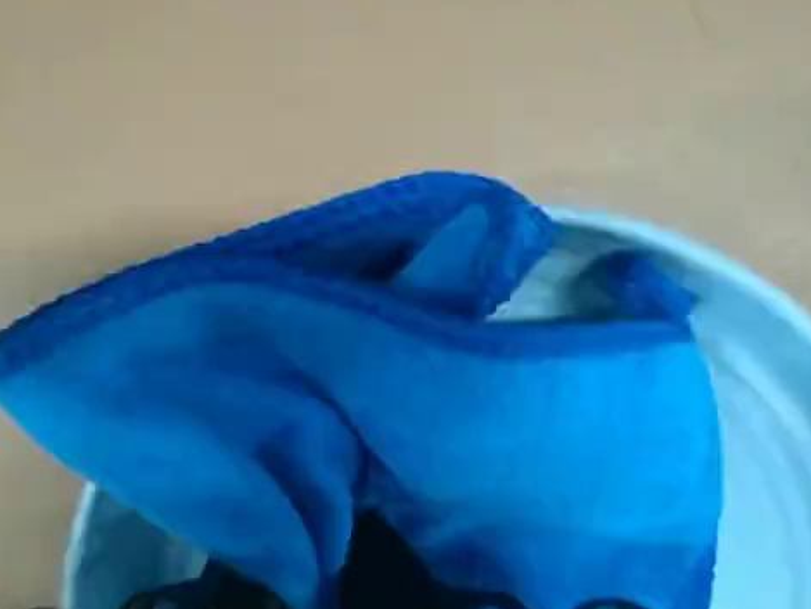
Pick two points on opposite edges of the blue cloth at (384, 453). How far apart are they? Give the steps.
Physical size ≈ 12.2 cm
Endpoints: (142, 514), (705, 373)
Size in pixels = √((705 - 142)² + (514 - 373)²) = 580 px
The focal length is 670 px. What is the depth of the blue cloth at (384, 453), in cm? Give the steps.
Distance = focal length × physical size / size in pixels = 670 × 12.2 / 580 = 14.1 cm
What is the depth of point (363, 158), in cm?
16.7
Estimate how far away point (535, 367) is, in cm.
13.8
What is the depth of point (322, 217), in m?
0.146
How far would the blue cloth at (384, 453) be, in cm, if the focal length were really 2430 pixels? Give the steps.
Distance = focal length × physical size / size in pixels = 2430 × 12.2 / 580 = 51.1 cm
